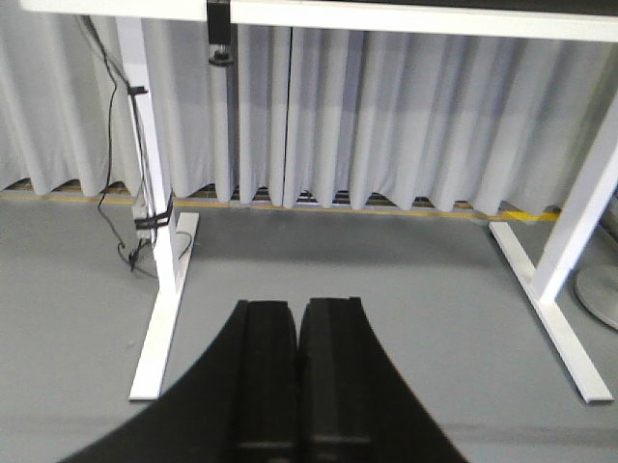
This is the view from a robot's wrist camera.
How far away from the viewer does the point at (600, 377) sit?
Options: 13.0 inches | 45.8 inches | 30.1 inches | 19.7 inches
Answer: 45.8 inches
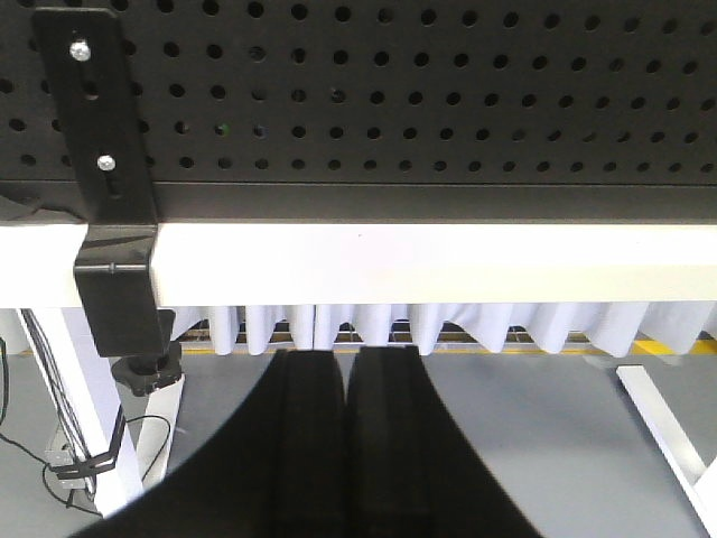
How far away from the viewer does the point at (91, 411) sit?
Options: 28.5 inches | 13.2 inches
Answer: 28.5 inches
